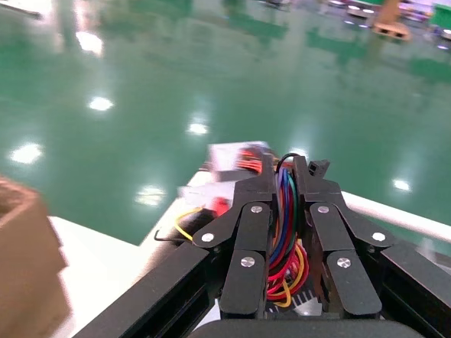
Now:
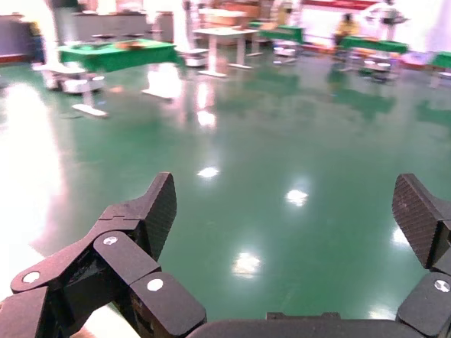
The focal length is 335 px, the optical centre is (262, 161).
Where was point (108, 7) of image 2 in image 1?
out of view
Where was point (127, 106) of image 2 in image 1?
out of view
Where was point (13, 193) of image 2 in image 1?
out of view
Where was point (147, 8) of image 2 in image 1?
out of view
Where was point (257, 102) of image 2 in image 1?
[144, 21]
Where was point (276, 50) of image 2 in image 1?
out of view
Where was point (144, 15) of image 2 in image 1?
out of view
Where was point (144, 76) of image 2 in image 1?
out of view
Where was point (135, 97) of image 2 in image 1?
out of view
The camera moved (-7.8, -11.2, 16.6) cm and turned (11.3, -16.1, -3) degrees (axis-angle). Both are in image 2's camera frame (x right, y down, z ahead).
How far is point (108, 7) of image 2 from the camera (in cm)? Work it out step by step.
Same point in image 1: out of view, so can't triangulate
Estimated depth: about 523.9 cm
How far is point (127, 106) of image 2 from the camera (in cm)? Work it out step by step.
Same point in image 1: out of view, so can't triangulate
Estimated depth: about 346.2 cm
